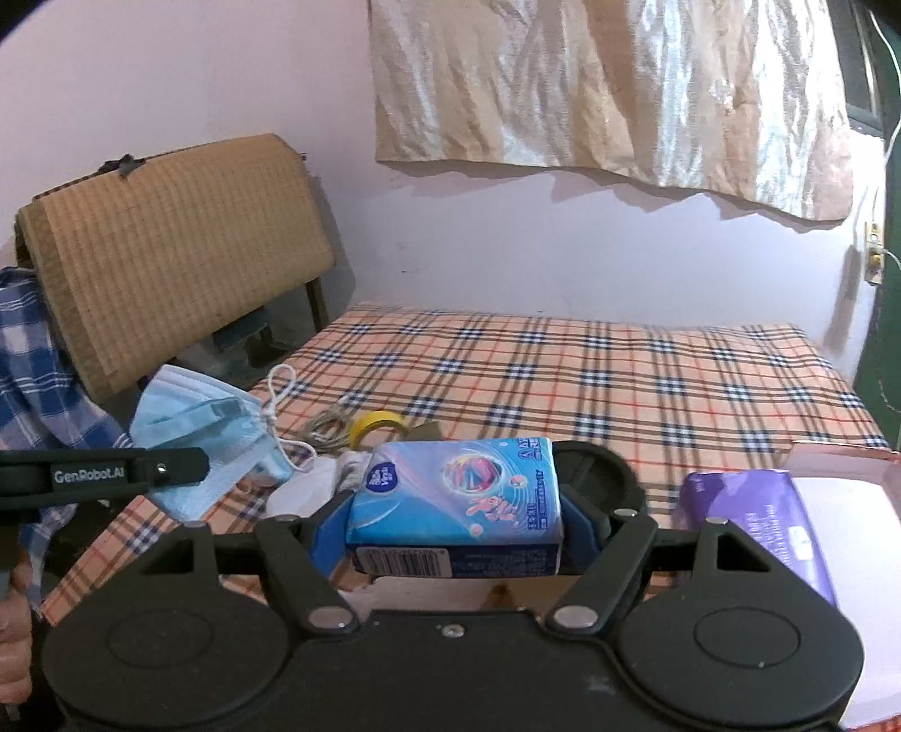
1. Splitting the picture with one vertical line so the blue tissue pack near x=436, y=509 and the purple tissue pack near x=761, y=501 land on different sides, which side gets the purple tissue pack near x=761, y=501: right or left?
right
2. If both were the same real size, which would look bigger in the photo: the blue tissue pack near x=436, y=509 or the purple tissue pack near x=761, y=501?
the blue tissue pack
3. For a person facing the camera, which one is on their left, the blue tissue pack near x=436, y=509 or the purple tissue pack near x=761, y=501?
the purple tissue pack
